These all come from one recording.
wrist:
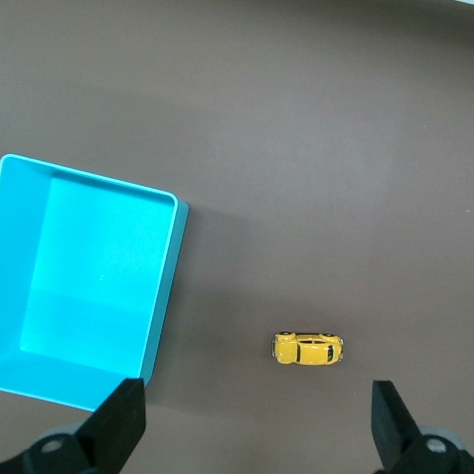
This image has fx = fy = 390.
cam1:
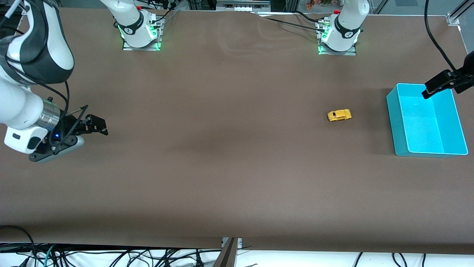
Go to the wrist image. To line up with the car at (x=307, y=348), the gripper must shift right.
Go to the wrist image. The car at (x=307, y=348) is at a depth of 23 in.
